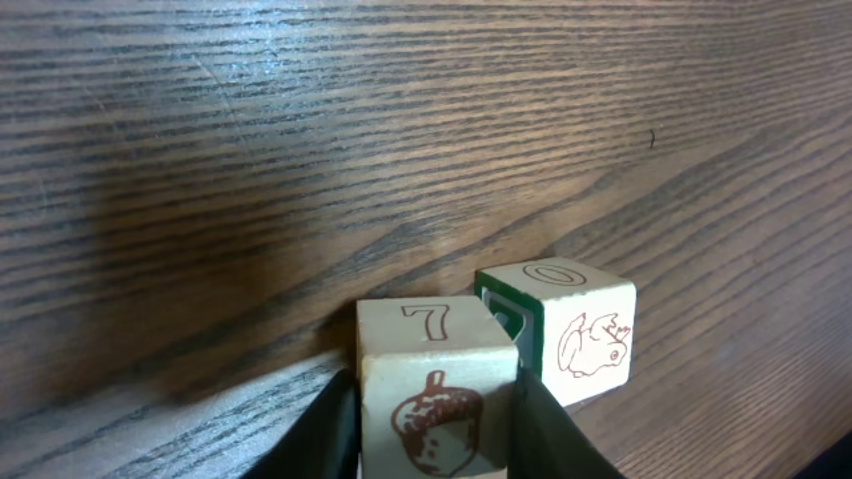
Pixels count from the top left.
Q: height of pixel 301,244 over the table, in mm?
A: 0
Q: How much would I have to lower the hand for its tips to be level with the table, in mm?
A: 24
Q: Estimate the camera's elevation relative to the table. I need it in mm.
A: 102
